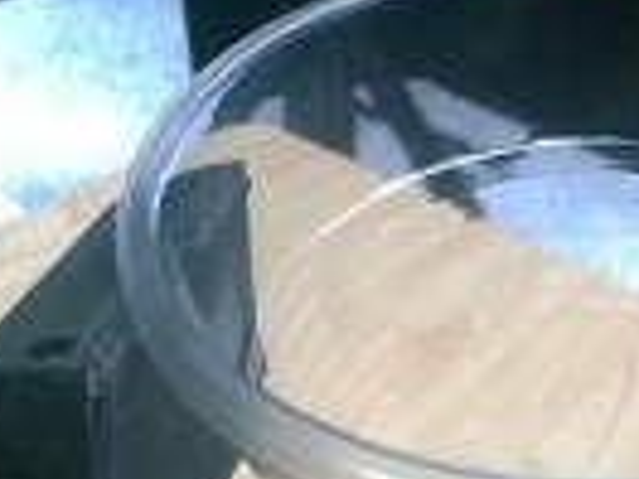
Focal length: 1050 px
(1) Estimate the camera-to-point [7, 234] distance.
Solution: 46.3 cm.
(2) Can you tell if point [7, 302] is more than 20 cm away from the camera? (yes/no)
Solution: Yes.
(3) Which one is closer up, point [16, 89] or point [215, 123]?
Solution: Point [215, 123].
